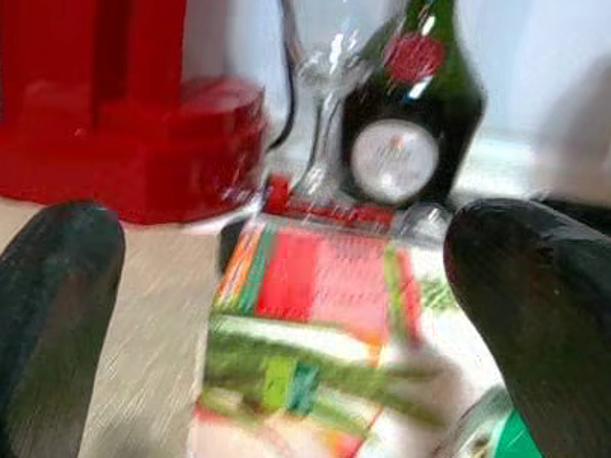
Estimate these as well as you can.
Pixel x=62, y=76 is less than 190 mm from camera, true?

no

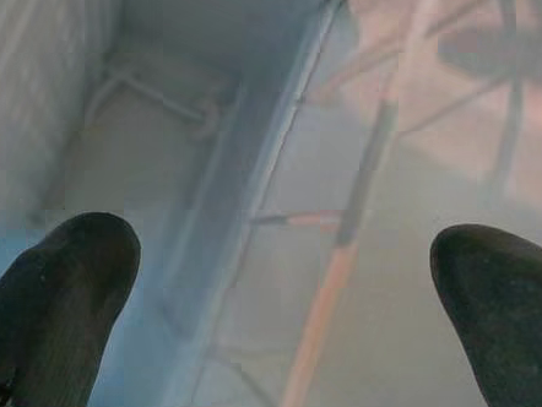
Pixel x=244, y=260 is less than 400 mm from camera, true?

yes

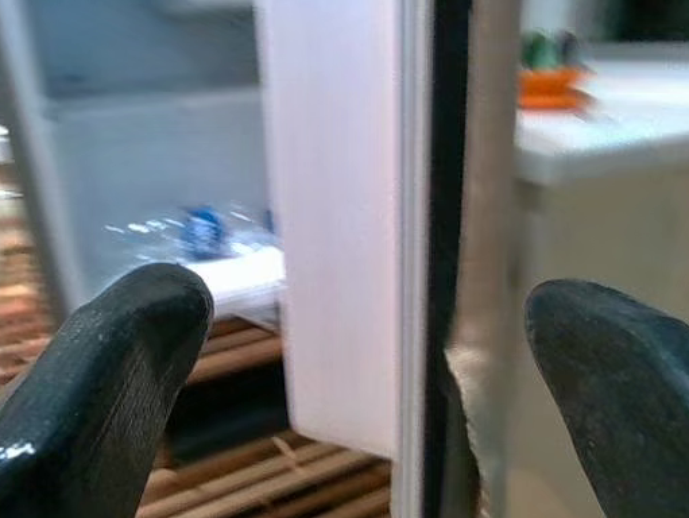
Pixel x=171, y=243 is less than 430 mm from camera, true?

no

